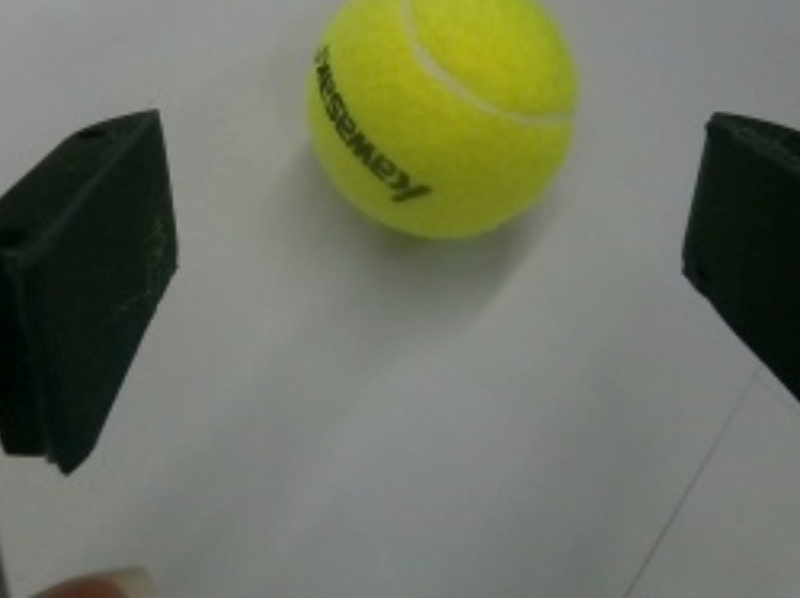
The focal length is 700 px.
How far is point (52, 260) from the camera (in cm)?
7.3
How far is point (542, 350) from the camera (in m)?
0.18
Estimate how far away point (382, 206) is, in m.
0.16
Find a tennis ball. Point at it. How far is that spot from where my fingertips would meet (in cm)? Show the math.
Where the fingertips would meet: at (417, 184), depth ~ 10.8 cm
Tennis ball: at (440, 84), depth ~ 14.5 cm
Ahead = object depth - fingertip depth = 14.5 - 10.8 = 3.7 cm
Right of the fingertips ~ 0.6 cm
Down from the fingertips ~ -2.2 cm
Straight-line distance = sqrt(ahead**2 + right**2 + down**2) = sqrt(3.7**2 + 0.6**2 + (-2.2)**2) = 4.3 cm
